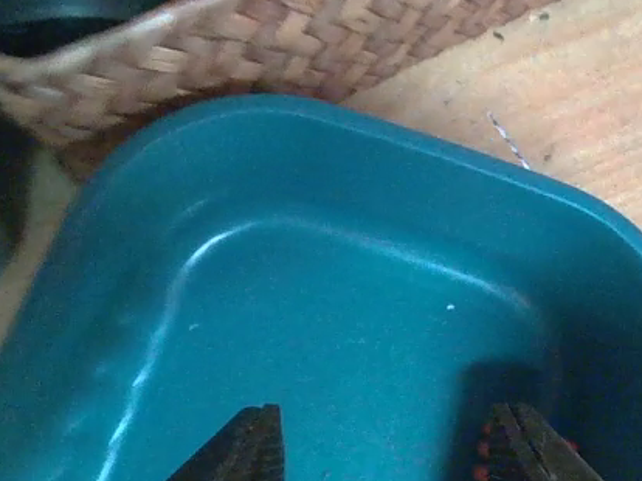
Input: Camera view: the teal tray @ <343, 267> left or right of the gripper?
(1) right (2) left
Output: (2)
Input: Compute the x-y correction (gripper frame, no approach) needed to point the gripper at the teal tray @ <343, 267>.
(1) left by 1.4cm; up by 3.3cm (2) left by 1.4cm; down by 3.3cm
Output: (2)
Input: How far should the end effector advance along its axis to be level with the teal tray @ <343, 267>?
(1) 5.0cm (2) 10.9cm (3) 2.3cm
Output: (2)
